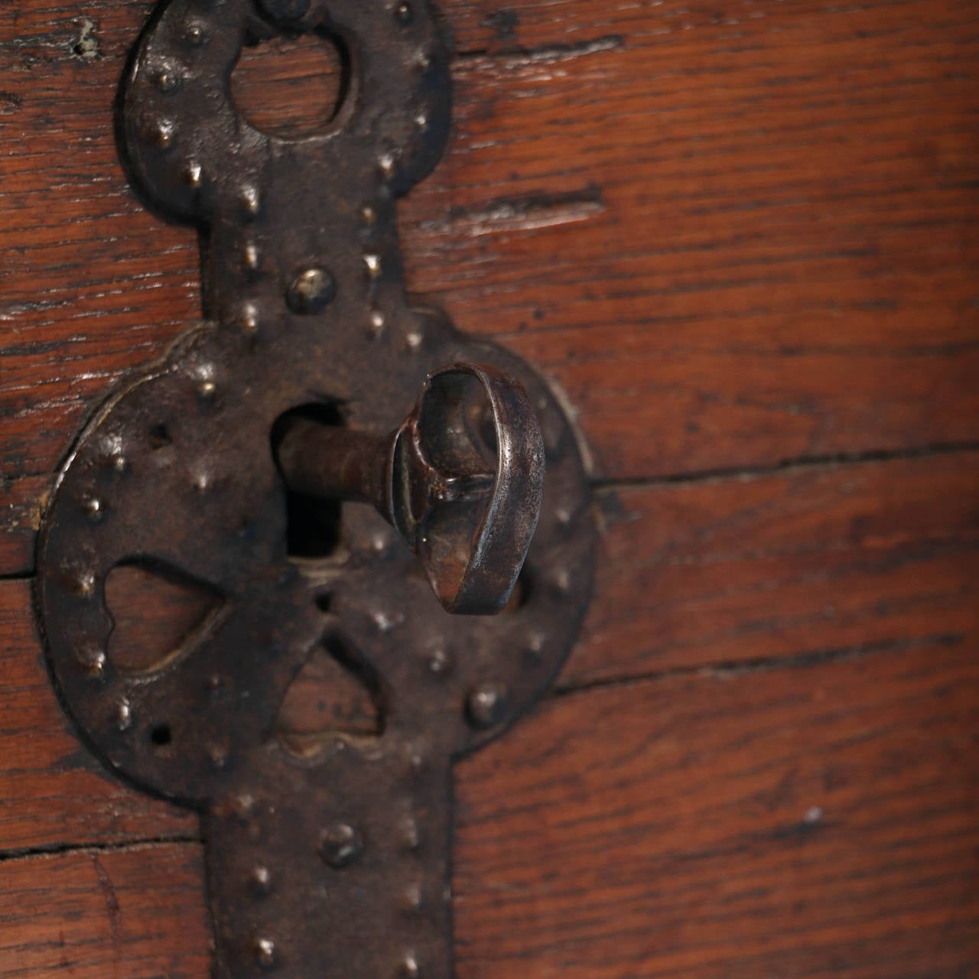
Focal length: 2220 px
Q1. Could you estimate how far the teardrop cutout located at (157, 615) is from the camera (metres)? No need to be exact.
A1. Depth: 0.34 m.

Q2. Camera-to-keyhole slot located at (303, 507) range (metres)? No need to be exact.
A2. Roughly 0.35 m from the viewpoint.

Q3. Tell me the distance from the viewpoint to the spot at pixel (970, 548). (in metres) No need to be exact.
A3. Estimated at 0.39 m.

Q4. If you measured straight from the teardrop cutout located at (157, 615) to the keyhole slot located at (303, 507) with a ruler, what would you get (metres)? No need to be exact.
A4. About 0.03 m.

